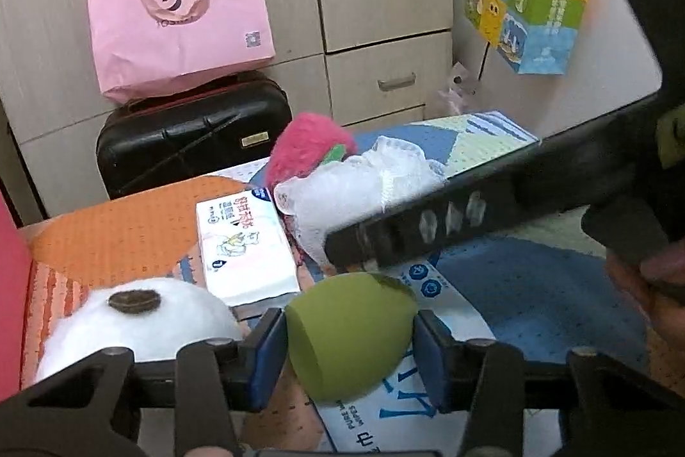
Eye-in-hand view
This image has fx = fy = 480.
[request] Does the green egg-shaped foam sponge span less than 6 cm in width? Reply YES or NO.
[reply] YES.
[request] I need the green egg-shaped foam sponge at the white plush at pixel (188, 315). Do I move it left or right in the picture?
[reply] Left.
